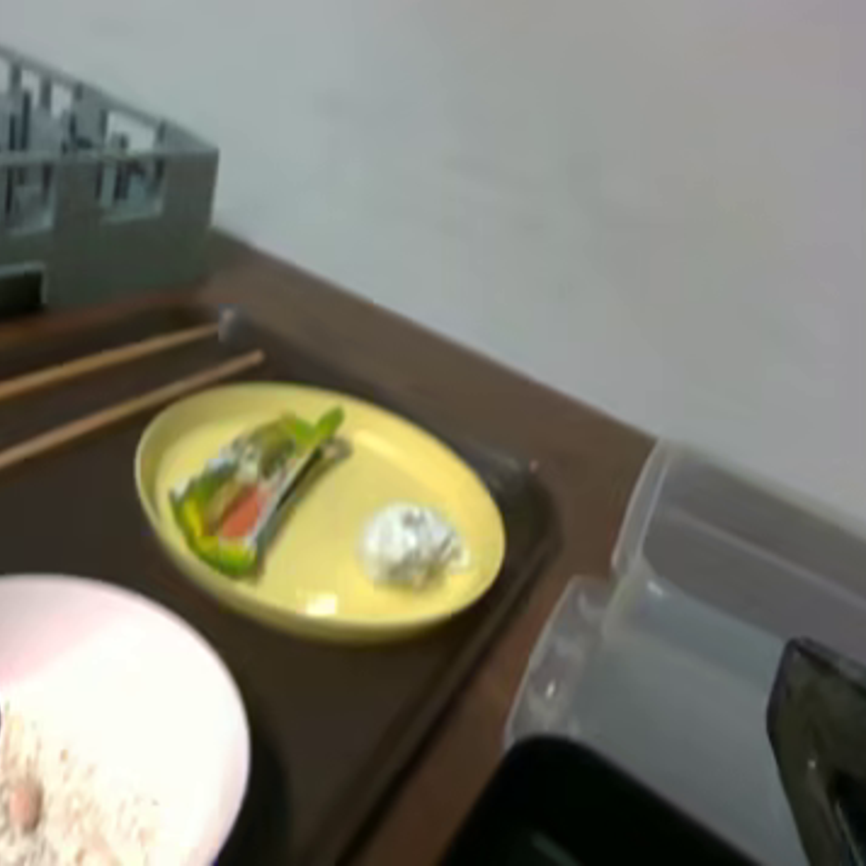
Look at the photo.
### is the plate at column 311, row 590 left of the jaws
Yes

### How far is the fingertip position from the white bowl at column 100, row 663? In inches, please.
7.4 inches

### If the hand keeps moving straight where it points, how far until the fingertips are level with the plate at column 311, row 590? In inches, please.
8.5 inches

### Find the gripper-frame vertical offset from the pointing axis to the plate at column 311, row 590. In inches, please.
Down by 5.5 inches

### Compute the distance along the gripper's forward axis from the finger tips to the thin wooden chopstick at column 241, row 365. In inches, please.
15.9 inches

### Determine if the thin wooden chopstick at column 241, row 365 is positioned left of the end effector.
Yes

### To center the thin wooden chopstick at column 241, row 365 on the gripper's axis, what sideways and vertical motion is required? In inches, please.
Left by 3.3 inches, then down by 4.1 inches

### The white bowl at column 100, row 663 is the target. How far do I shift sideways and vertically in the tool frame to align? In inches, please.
Left by 3.4 inches, then down by 4.2 inches

